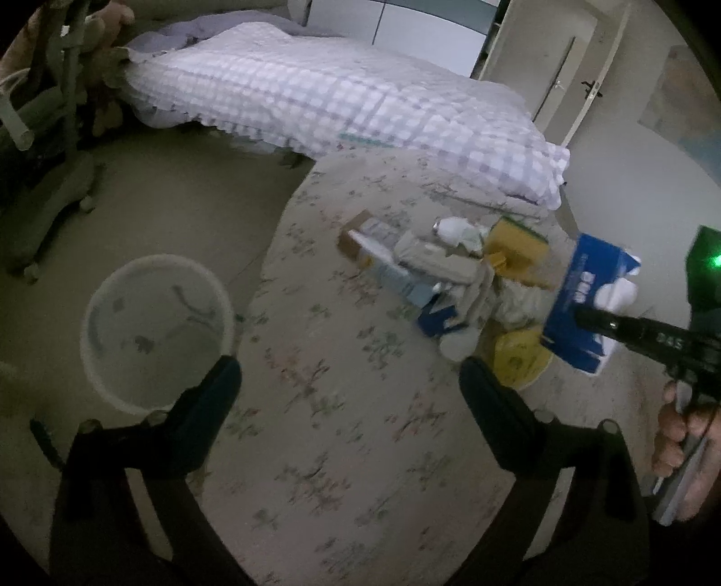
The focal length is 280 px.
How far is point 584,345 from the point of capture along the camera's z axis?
160 millimetres

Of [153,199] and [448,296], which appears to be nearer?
[448,296]

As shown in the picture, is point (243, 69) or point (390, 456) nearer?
point (390, 456)

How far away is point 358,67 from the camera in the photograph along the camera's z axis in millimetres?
538

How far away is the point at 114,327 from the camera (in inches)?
9.59

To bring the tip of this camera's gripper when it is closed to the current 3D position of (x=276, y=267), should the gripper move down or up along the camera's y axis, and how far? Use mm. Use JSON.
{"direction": "up", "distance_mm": 52}

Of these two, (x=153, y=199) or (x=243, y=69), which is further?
(x=153, y=199)

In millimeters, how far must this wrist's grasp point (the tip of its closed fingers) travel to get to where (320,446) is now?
112

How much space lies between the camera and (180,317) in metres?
0.353

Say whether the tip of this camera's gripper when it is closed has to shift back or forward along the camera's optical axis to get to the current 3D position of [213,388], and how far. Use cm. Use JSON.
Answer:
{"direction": "back", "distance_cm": 4.8}

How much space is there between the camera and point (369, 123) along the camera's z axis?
467 mm

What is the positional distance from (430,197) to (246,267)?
0.452 m

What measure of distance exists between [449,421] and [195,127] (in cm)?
137.1

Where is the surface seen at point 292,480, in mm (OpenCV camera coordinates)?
(-44, 149, 169)

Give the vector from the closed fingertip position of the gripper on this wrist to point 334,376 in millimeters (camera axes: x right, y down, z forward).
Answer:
(-13, 44, 96)

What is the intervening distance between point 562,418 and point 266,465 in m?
0.334

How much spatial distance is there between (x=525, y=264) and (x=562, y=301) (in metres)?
0.075

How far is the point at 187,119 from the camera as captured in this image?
679 millimetres

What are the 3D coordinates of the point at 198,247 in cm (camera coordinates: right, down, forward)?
(-39.3, -9.4, 63.8)

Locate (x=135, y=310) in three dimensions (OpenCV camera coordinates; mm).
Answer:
(-279, 35, 280)

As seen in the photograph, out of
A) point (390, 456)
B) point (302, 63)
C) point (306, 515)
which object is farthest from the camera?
point (302, 63)

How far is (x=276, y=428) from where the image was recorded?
193 millimetres

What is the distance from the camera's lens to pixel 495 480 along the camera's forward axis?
0.189 metres

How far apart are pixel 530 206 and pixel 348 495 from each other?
498 millimetres

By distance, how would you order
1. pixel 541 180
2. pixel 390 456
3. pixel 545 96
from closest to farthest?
1. pixel 390 456
2. pixel 541 180
3. pixel 545 96

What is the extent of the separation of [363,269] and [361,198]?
5.07 inches

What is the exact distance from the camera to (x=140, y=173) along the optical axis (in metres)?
0.746
